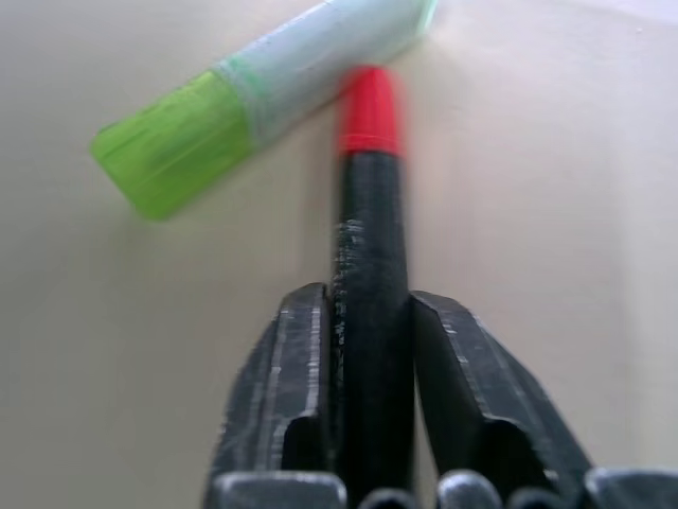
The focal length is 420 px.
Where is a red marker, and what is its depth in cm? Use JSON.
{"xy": [373, 341], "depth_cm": 8.4}
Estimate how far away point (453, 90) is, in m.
0.135
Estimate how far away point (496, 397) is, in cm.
6.1
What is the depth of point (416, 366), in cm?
8.5
